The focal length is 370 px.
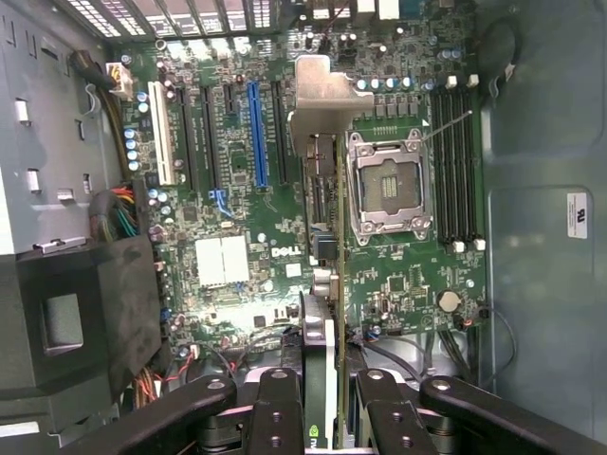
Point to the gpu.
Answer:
(321,283)

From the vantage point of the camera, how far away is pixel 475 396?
9.4 centimetres

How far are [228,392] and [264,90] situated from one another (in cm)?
28.6

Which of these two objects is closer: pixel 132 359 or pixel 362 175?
pixel 132 359

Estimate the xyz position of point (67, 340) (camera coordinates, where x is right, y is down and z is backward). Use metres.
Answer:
(-0.132, 0.061, -0.208)

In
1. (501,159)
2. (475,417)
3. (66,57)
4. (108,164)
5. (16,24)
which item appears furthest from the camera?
(501,159)

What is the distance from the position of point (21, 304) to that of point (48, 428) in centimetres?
7.5

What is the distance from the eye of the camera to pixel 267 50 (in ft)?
1.07

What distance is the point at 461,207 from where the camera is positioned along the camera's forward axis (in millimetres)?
350

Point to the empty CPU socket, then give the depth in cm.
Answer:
(389, 185), 34.3 cm

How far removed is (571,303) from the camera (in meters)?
0.25

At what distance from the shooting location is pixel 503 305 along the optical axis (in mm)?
340

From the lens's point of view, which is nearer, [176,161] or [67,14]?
[67,14]

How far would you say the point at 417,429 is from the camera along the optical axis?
79 mm

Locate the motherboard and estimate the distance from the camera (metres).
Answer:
(228, 261), 0.335 metres

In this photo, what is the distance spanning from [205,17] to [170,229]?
6.97 inches

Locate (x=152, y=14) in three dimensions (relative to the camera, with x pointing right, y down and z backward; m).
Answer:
(-0.112, -0.162, -0.276)

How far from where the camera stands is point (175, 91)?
319 millimetres

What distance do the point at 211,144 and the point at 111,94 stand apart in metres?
0.09

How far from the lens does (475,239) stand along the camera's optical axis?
1.131 feet
